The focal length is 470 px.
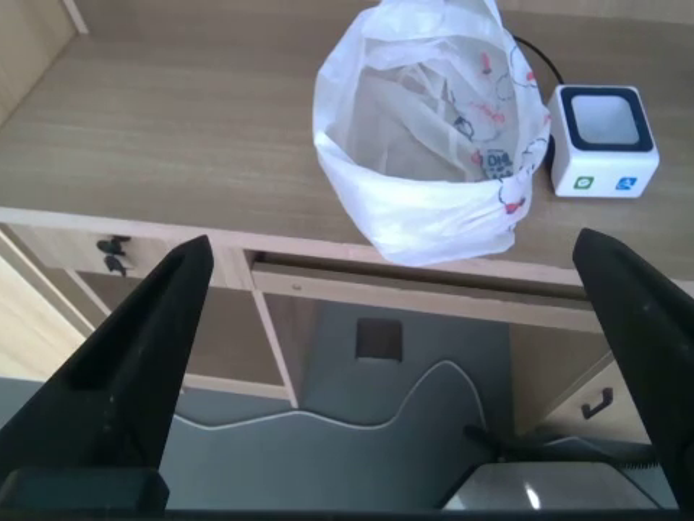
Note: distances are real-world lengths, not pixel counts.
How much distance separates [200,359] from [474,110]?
759 millimetres

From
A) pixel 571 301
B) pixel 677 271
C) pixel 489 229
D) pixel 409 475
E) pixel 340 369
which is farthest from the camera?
pixel 340 369

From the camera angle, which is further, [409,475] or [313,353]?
[313,353]

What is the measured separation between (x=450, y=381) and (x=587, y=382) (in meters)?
0.424

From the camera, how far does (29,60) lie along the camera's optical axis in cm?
60.8

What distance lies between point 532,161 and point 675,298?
0.369 metres

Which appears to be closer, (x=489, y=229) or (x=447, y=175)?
(x=489, y=229)

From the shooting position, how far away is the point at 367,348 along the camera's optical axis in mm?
1174

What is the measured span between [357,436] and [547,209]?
0.725 metres

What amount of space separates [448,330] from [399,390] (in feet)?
0.662

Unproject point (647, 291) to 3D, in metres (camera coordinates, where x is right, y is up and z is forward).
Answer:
(0.065, -0.007, 0.105)

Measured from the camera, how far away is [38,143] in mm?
560

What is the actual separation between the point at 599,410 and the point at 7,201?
2.807ft

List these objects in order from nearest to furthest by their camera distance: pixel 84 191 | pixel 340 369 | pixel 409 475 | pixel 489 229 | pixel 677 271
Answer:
1. pixel 489 229
2. pixel 677 271
3. pixel 84 191
4. pixel 409 475
5. pixel 340 369

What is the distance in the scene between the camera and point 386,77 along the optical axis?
613mm

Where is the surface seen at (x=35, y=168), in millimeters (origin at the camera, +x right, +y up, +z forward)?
(-350, 103, 537)

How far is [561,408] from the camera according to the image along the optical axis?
0.844 m

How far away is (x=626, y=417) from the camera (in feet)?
2.844

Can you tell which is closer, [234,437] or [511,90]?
[511,90]

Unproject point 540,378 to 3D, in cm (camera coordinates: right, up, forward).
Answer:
(37.5, -23.1, 93.4)

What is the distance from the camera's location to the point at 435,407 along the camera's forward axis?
109.0cm

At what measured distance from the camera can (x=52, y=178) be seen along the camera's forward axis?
0.529 meters

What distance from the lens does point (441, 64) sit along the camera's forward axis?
2.005ft
